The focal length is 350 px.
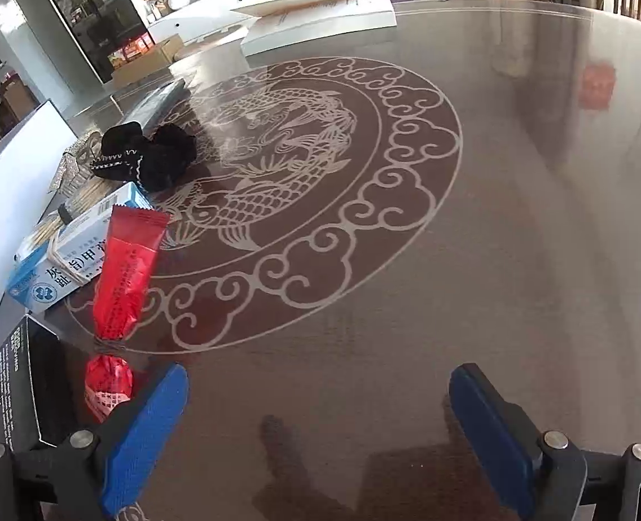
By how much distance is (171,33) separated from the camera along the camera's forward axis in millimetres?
2342

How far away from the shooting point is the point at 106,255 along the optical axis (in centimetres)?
15.9

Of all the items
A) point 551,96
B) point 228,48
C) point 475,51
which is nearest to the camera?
point 551,96

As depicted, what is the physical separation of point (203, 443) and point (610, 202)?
254mm

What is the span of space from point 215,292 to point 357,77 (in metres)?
0.23

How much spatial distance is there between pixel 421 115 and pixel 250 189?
13.3 centimetres

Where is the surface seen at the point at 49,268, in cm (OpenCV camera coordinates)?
(-19.8, 0.5, 19.9)

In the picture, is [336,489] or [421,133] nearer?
[336,489]

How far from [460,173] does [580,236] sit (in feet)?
0.26

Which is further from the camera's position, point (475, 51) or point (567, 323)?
point (475, 51)

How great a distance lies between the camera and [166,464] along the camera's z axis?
13.4 centimetres

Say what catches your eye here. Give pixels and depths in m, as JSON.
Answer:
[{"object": "red packet", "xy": [123, 277], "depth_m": 0.157}, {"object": "black box", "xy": [27, 384], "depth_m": 0.139}, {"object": "white flat box", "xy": [321, 17], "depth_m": 0.370}]

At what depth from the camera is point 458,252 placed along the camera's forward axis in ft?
0.53

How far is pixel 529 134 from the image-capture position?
19.5 cm

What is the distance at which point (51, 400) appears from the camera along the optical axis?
0.484 feet

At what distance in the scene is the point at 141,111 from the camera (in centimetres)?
36.7

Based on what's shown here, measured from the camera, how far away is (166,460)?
0.14 m

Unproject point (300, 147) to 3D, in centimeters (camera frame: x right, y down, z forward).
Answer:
(-1.4, -8.2, 24.3)
